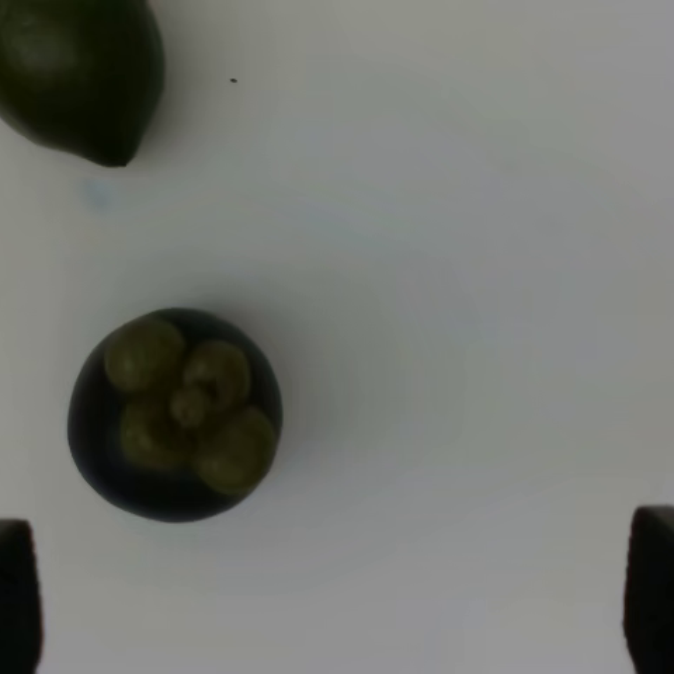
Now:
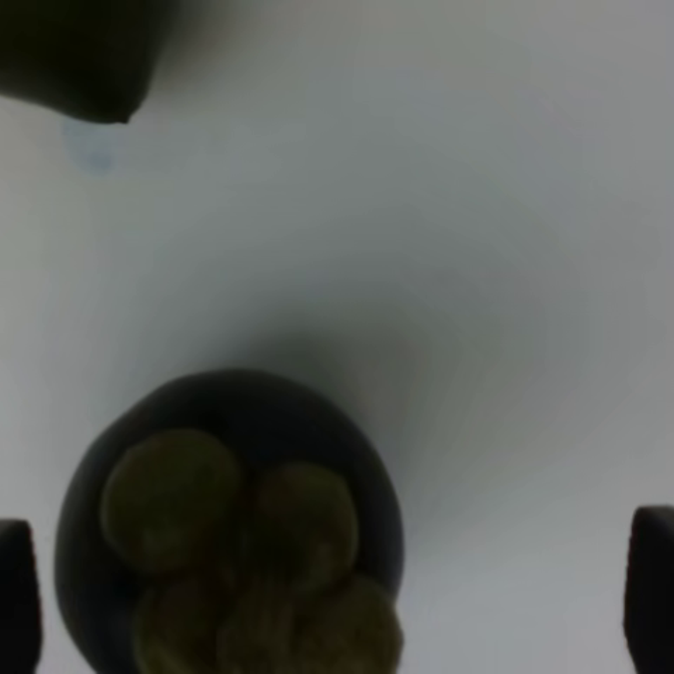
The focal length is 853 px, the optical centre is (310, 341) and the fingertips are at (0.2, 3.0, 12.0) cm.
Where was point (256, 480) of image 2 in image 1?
[193, 347]
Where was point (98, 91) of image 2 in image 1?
[107, 148]
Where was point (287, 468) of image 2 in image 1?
[211, 342]
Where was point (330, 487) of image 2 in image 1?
[234, 351]
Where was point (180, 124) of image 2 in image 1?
[157, 177]
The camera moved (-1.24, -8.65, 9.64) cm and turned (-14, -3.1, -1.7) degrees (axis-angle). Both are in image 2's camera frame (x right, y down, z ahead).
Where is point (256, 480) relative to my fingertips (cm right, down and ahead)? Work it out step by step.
In image 1: (193, 347)
Lens distortion: small
Without the rotation = (193, 347) rotated by (14, 3.1, 1.7) degrees = (240, 132)
Disparity in y = 132 - 480 = -348 px
Pixels from centre = 132 - 341 = -209 px
Depth = (focal length × move down - pixels from centre × move ahead) / disparity = (853 × (-8.65) - (-209) × 9.64) / (-348) = (-7378.45 - (-2014.76)) / (-348) = -5363.69 / (-348) = 15.4 cm
Right of the camera = (x - centre x) × depth / focal length = (256 - 310) × 15.4 / 853 = -1.0 cm
Down from the camera = (y - centre y) × depth / focal length = (480 - 341) × 15.4 / 853 = 2.5 cm
Offset = (right, down, depth) - fingertips = (-1.0, 2.5, 15.4) - (0.2, 3.0, 12.0) = (-1.2, -0.5, 3.4) cm
Between the fingers? no
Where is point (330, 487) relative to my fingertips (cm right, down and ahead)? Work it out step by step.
In image 1: (234, 351)
Lens distortion: small
Without the rotation = (234, 351) rotated by (14, 3.1, 1.7) degrees = (282, 138)
Disparity in y = 138 - 487 = -349 px
Pixels from centre = 138 - 341 = -203 px
Depth = (focal length × move down - pixels from centre × move ahead) / disparity = (853 × (-8.65) - (-203) × 9.64) / (-349) = (-7378.45 - (-1956.92)) / (-349) = -5421.53 / (-349) = 15.5 cm
Right of the camera = (x - centre x) × depth / focal length = (330 - 310) × 15.5 / 853 = 0.4 cm
Down from the camera = (y - centre y) × depth / focal length = (487 - 341) × 15.5 / 853 = 2.7 cm
Offset = (right, down, depth) - fingertips = (0.4, 2.7, 15.5) - (0.2, 3.0, 12.0) = (0.2, -0.3, 3.5) cm
Between the fingers? no
